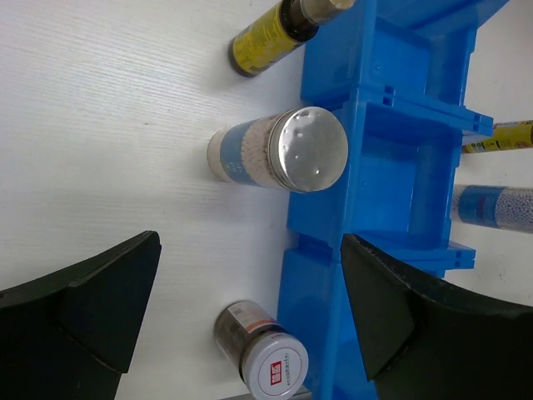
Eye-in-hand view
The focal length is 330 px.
- the squat silver-lidded jar at (293, 150) aperture needed (millimeters): 52
- direct distance the squat silver-lidded jar at (293, 150)–the cylinder at (271, 360) (millimeters): 185
